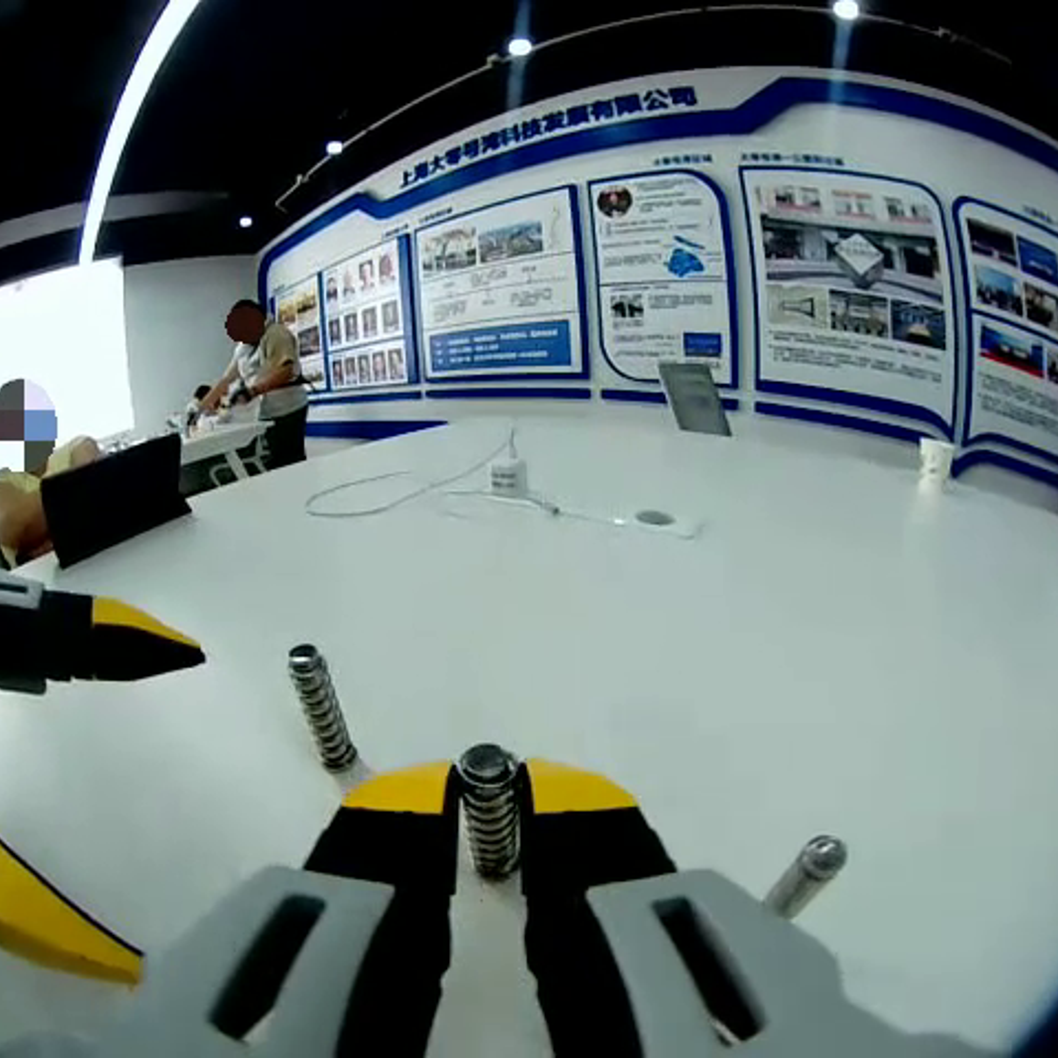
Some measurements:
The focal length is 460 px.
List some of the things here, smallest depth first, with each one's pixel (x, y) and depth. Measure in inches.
white power adapter: [508, 474]; 19.5 in
blue white wall poster: [657, 236]; 66.5 in
blue white wall poster: [499, 287]; 91.6 in
blue white wall poster: [366, 340]; 124.3 in
blue white wall poster: [296, 305]; 141.0 in

